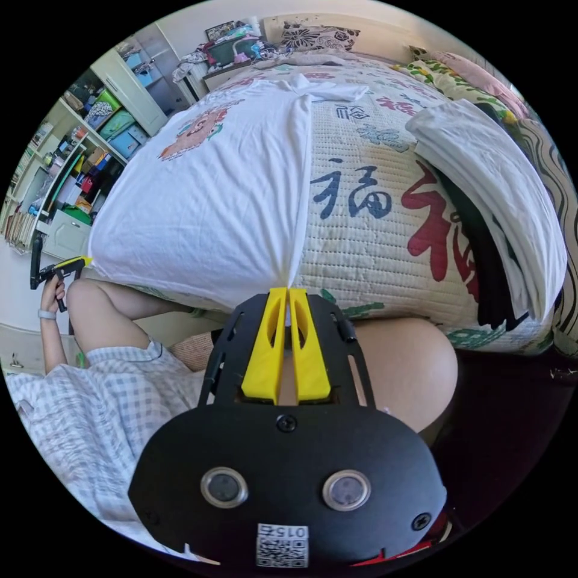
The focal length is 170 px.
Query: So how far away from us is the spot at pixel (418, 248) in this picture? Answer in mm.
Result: 144 millimetres.
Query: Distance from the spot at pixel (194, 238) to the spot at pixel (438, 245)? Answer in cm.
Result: 29.4 centimetres.
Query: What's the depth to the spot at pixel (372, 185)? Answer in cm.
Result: 16.1 centimetres.
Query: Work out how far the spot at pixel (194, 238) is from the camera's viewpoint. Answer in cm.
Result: 19.6 centimetres.
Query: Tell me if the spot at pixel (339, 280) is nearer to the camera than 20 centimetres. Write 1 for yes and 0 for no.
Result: 1
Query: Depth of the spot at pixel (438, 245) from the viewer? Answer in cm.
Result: 13.8 centimetres.
